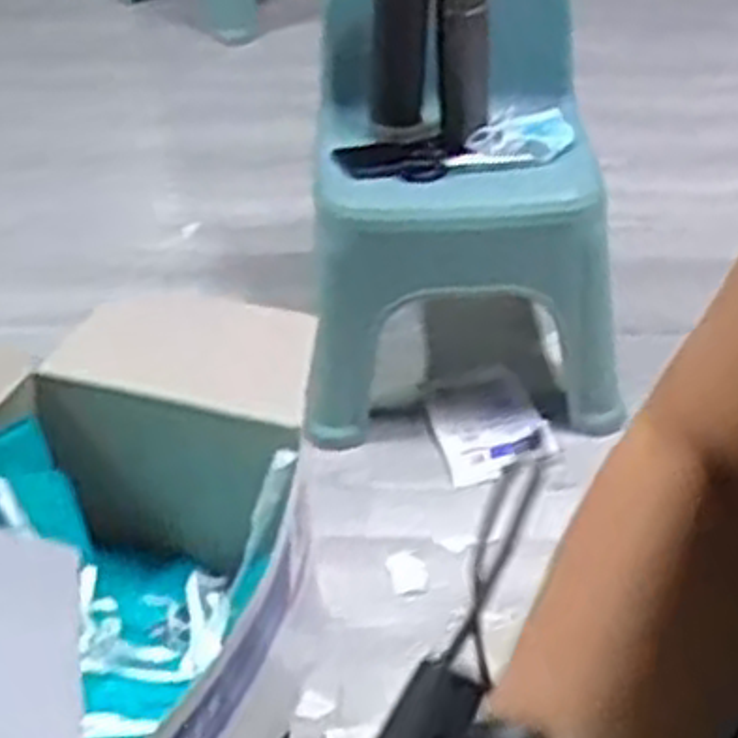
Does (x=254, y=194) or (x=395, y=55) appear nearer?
(x=395, y=55)

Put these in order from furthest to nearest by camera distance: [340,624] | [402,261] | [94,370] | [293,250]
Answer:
1. [293,250]
2. [402,261]
3. [340,624]
4. [94,370]

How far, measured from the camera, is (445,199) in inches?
58.86

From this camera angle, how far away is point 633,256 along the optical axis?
1.928 m

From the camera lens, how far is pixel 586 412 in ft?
5.197

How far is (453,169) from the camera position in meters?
1.520

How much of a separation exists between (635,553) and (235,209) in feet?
6.065

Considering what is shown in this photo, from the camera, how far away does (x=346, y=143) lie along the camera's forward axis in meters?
1.573

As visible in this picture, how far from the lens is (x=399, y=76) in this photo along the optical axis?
1.571 metres

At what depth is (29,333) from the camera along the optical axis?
177.1 centimetres

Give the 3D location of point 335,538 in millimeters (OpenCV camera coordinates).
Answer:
(-39, 198, 1469)

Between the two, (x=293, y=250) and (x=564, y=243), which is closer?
(x=564, y=243)

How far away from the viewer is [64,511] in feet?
2.649

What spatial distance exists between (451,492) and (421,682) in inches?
44.61

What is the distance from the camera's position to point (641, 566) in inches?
14.85

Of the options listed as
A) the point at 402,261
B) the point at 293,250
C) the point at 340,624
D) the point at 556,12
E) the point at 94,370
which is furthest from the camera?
the point at 293,250

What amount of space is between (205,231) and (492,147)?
0.709 m

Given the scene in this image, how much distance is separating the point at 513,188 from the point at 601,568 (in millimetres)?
1168

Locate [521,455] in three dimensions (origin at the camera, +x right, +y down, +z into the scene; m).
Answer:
(0.193, 0.109, 1.563)

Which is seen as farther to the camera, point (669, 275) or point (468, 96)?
point (669, 275)

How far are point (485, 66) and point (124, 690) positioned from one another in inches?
43.19

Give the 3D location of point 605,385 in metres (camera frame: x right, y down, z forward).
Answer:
(0.306, 0.022, 1.585)

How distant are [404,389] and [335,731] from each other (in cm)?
57.3
